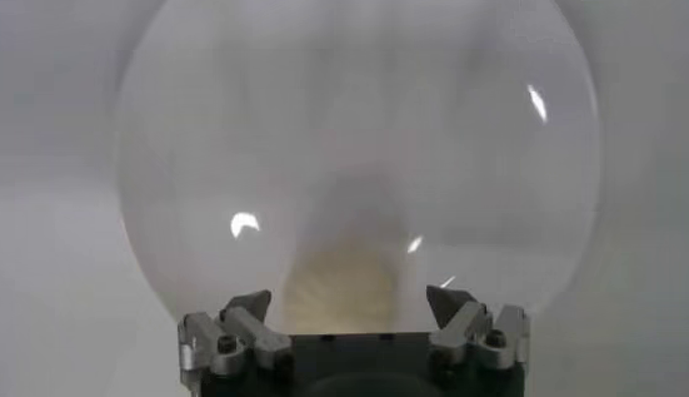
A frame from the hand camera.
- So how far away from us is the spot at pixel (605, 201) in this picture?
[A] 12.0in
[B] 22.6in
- [A]
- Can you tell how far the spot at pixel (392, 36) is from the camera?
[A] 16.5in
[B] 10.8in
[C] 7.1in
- [B]
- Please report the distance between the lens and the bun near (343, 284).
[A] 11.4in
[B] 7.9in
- [A]
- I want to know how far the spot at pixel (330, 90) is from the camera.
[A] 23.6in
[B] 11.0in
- [B]
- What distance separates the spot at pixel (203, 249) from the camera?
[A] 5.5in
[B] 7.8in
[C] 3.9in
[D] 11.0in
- [D]
